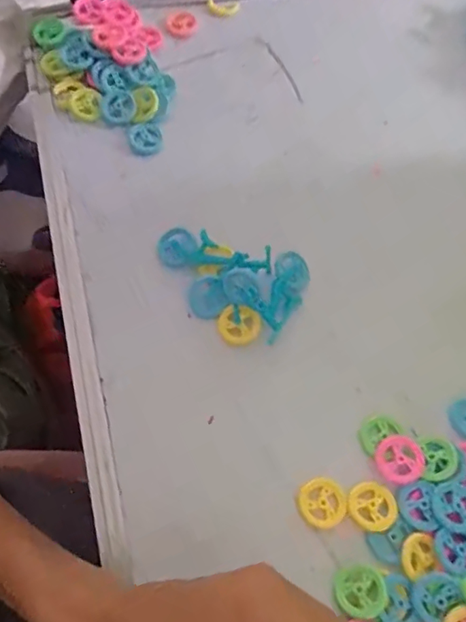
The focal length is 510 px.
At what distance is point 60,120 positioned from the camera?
435 mm

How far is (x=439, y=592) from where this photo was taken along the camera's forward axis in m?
0.286

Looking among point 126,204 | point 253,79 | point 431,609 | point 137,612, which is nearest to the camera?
point 137,612

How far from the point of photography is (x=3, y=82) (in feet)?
1.497

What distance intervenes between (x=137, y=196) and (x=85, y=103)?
101mm

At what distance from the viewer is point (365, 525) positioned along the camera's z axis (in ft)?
1.013

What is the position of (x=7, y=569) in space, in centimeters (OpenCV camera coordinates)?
(-10.7, 12.3, 23.3)

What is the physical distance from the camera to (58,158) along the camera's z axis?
41.8cm

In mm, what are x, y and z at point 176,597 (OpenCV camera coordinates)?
(-26, 129, 222)

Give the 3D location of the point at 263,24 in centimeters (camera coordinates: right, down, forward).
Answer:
(2.8, -26.4, 48.9)

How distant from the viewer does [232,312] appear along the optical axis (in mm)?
362

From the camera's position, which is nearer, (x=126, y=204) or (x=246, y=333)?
(x=246, y=333)

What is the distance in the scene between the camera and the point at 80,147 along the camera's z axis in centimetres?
42.9

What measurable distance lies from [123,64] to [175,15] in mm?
97

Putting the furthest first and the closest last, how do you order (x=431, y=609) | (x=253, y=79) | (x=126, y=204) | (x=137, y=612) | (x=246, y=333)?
1. (x=253, y=79)
2. (x=126, y=204)
3. (x=246, y=333)
4. (x=431, y=609)
5. (x=137, y=612)

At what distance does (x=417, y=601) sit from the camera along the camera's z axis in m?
0.289

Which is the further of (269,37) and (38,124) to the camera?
(269,37)

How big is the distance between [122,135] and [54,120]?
0.192 ft

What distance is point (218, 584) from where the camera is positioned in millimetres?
225

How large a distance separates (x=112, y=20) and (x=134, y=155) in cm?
14.3

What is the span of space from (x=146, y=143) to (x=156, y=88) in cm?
5.8

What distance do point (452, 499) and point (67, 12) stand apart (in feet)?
1.702

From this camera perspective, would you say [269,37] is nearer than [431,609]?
No
